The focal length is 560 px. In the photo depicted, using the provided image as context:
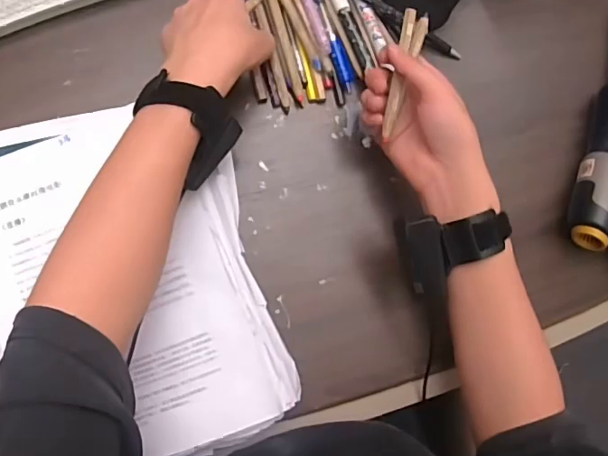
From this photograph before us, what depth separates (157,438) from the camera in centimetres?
43.1

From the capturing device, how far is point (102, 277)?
323mm

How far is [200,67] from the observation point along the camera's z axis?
0.396 meters

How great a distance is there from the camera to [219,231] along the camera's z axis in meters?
0.462

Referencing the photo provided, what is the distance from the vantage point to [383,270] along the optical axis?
0.525m

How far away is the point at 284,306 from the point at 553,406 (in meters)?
0.255

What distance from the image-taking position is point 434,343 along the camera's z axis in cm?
47.3

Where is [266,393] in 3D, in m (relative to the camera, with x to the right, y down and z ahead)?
(-0.029, 0.137, 0.447)

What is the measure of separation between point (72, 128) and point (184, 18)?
0.142m

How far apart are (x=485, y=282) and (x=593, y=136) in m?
0.257

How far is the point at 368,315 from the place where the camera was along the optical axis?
520 mm

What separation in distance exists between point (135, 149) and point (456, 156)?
0.241m

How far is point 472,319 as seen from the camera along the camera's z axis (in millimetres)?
422

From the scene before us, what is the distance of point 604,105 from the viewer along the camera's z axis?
1.782ft

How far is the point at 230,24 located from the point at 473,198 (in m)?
0.238

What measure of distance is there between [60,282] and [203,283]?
0.154 metres

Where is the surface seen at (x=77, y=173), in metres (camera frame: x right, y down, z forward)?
(-0.197, -0.049, 0.457)

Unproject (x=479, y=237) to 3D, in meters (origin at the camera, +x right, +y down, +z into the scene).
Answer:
(0.138, 0.007, 0.420)
